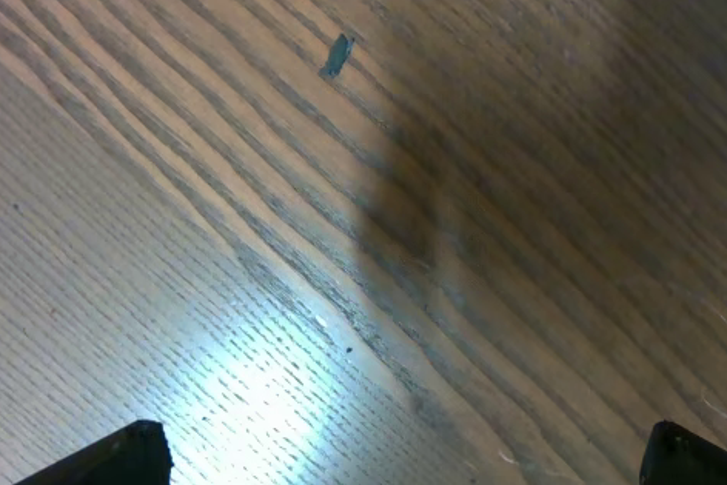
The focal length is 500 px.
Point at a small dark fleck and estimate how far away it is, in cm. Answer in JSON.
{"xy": [342, 43], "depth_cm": 16.3}
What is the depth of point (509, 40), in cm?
16.1
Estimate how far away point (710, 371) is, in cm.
17.2
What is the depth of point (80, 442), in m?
0.19
